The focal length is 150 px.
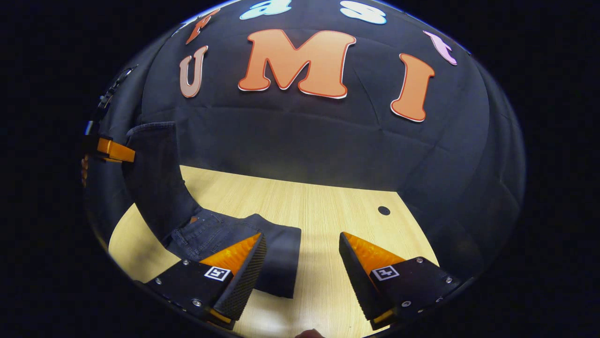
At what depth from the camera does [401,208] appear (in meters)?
0.553

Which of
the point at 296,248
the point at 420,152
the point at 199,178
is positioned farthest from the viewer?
the point at 199,178

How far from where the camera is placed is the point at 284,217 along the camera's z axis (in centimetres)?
46.4

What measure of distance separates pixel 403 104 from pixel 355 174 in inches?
14.89

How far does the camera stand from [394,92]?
0.366 meters

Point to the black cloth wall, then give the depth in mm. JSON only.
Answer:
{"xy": [304, 135], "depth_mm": 515}

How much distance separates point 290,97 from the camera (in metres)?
0.432

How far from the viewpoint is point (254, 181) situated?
0.634m

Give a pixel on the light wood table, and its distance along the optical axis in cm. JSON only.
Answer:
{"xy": [300, 206], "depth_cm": 51.8}

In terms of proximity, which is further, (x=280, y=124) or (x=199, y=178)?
(x=199, y=178)

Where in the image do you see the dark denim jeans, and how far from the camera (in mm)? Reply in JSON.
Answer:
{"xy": [206, 230], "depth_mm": 322}

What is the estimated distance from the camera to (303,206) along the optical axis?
0.520 meters

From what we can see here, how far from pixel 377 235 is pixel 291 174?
0.431m

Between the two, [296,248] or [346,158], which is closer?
[296,248]

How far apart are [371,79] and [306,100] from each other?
234 millimetres

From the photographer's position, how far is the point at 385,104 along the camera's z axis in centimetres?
40.2

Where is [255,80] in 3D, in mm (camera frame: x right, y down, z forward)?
(-152, -352, 399)

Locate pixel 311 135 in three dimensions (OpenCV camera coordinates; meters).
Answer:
(0.038, -0.146, 0.512)

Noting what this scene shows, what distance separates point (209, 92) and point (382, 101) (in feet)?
2.103

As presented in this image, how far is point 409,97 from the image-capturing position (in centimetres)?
36.4
